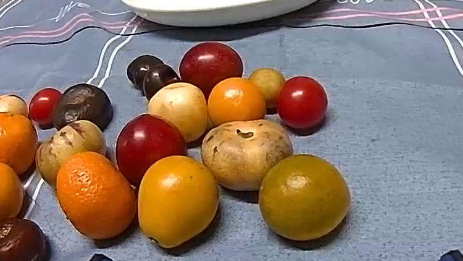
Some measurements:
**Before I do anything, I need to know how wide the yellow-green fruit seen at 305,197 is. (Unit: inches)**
1.5 inches

